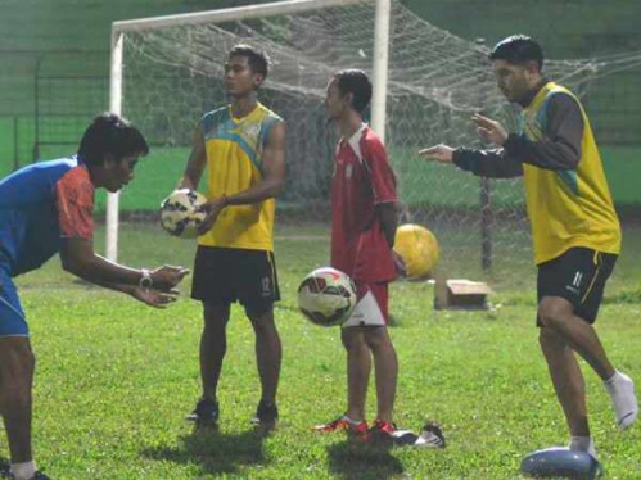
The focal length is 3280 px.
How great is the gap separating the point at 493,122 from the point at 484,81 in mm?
25457

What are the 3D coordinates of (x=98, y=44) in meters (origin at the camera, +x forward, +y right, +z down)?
(66.05, -4.47, -3.94)

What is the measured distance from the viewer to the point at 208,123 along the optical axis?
58.2 ft

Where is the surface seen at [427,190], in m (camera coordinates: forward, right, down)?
(51.07, 1.66, -0.77)

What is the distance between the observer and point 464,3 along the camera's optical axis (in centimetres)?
6576

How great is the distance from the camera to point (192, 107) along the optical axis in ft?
176

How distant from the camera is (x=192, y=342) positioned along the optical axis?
23950 mm

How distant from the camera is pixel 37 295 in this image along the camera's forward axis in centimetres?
3046

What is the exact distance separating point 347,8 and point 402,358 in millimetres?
12213

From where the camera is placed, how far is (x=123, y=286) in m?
14.1

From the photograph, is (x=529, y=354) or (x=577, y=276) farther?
(x=529, y=354)

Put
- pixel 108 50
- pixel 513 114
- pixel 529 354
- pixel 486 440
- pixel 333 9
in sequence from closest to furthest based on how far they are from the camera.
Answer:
pixel 486 440, pixel 529 354, pixel 333 9, pixel 513 114, pixel 108 50

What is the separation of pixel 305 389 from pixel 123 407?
78.7 inches

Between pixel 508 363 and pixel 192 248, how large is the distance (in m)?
22.8

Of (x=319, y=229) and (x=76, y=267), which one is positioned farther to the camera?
(x=319, y=229)

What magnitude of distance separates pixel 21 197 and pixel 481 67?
25912 millimetres

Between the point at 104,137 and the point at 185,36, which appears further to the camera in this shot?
the point at 185,36

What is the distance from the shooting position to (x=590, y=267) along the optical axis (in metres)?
14.7

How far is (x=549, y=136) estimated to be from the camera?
47.8 ft

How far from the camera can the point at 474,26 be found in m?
65.6

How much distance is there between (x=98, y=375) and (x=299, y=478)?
248 inches

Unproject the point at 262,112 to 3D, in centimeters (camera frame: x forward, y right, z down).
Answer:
(1753, -31, -68)

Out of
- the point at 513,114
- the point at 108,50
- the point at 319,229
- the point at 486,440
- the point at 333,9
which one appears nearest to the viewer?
the point at 486,440
